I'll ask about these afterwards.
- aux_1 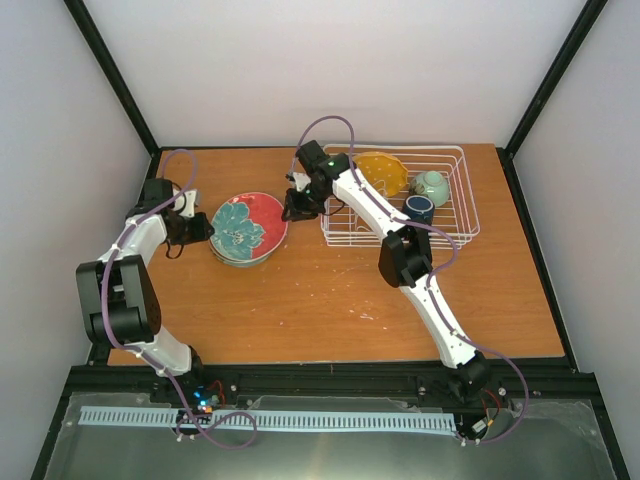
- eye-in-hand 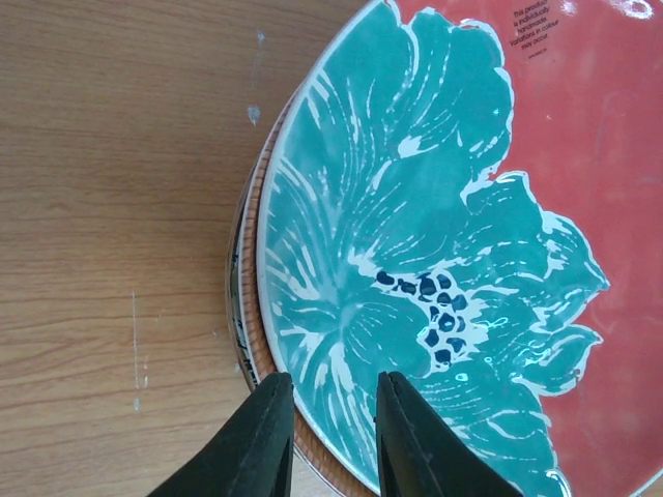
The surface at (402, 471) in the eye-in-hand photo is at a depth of 69 mm.
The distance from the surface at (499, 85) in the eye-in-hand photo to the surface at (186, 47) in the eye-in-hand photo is 127 mm.
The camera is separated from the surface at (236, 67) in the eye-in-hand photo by 171 mm.
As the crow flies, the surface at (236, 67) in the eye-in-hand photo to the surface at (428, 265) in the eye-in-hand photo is 115 mm.
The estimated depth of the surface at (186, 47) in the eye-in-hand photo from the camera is 165 mm.
